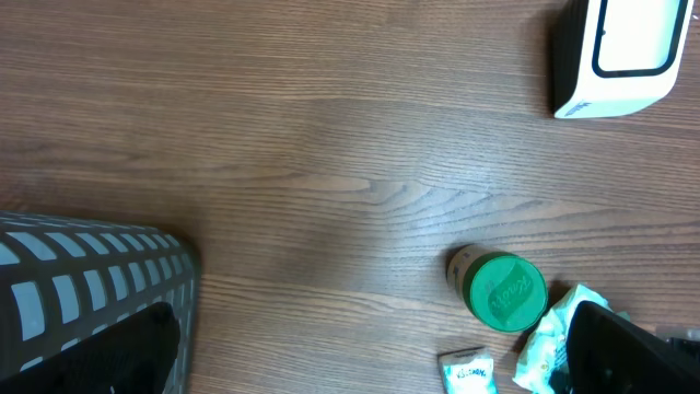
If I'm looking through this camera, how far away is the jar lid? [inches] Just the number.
11.7

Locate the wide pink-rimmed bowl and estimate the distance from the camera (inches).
Not in the image.

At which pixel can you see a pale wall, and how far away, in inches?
Pale wall not visible.

